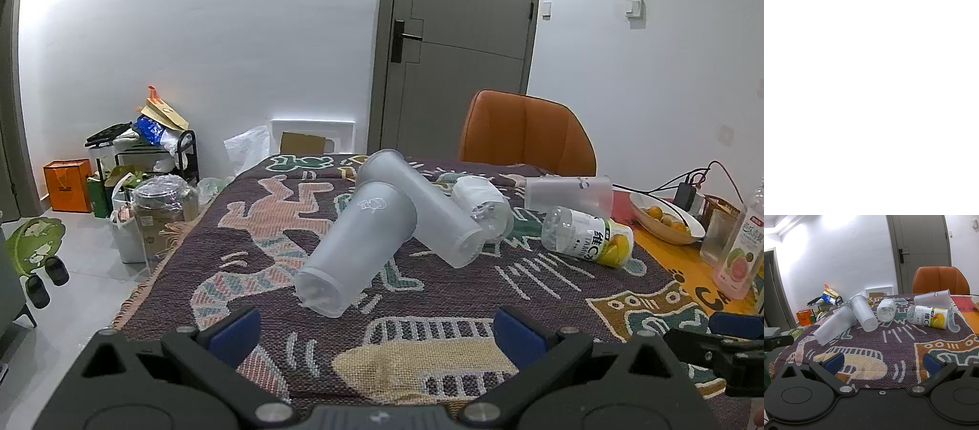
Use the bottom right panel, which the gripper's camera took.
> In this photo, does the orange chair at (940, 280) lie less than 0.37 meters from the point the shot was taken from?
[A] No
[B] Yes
[A]
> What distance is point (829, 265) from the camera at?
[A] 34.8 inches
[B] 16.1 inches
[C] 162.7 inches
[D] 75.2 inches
[D]
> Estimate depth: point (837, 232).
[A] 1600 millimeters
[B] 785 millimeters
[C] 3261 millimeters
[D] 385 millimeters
[A]
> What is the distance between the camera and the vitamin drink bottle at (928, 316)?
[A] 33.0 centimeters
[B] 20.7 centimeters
[A]
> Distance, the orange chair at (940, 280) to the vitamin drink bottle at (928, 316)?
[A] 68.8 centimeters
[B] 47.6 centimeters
[A]
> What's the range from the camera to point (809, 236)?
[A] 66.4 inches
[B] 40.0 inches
[A]
